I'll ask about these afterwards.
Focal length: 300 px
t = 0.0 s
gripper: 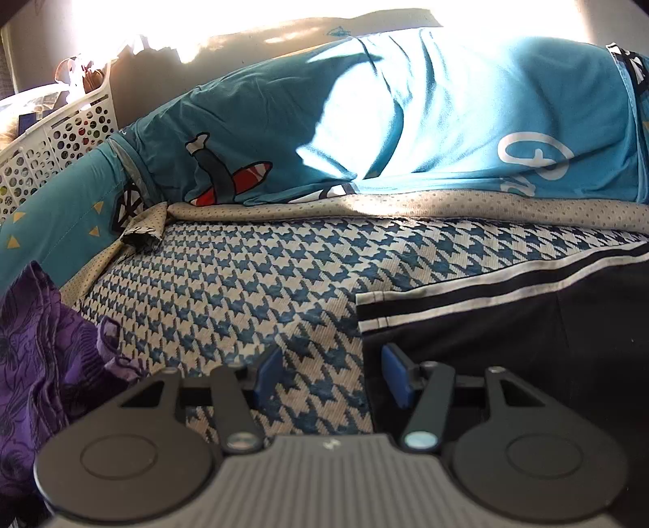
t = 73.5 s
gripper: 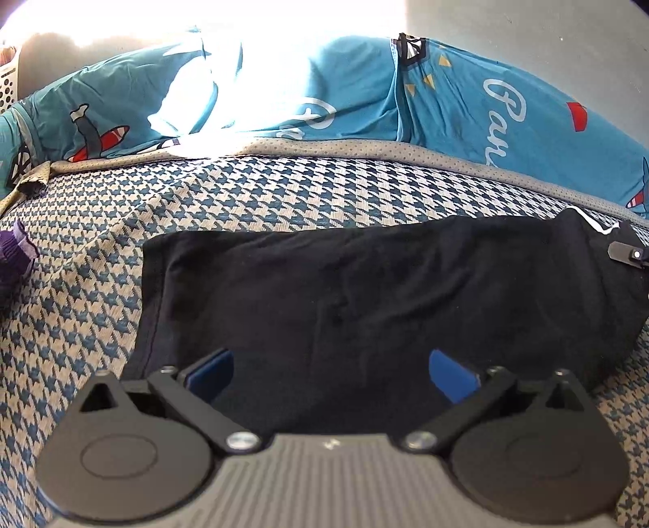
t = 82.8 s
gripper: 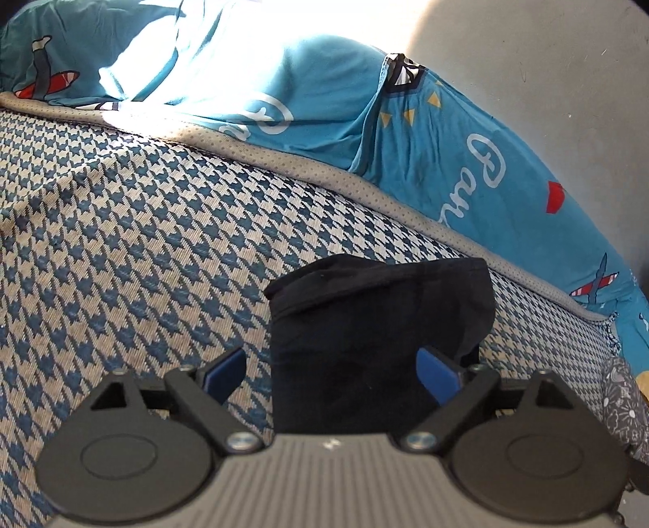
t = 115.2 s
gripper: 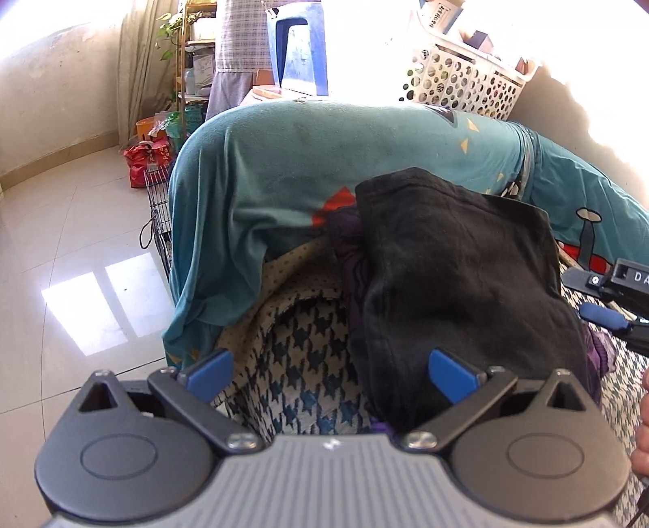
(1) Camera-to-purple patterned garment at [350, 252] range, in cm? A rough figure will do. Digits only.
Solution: 23
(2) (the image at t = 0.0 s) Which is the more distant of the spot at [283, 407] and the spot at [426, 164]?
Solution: spot at [426, 164]
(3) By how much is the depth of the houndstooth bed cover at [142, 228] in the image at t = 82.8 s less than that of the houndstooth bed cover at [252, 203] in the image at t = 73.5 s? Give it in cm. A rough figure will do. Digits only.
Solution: 8
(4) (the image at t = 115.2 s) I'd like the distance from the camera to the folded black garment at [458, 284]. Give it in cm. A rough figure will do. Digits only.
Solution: 18
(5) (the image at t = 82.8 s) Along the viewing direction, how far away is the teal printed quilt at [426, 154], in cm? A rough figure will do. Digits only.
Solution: 35
